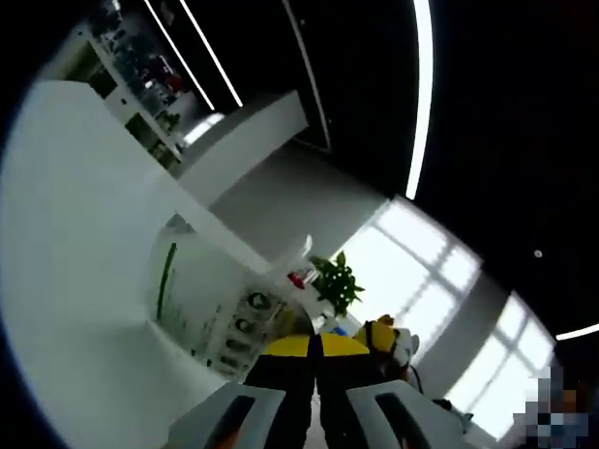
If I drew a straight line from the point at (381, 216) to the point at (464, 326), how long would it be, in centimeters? 194.7 centimeters
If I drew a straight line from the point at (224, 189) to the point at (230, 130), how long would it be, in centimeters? 86.1 centimeters
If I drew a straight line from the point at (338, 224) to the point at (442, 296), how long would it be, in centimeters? 175.4 centimeters
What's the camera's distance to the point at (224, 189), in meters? 2.816 meters
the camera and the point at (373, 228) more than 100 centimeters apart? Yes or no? yes
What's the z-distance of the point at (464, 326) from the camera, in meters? 1.688 meters
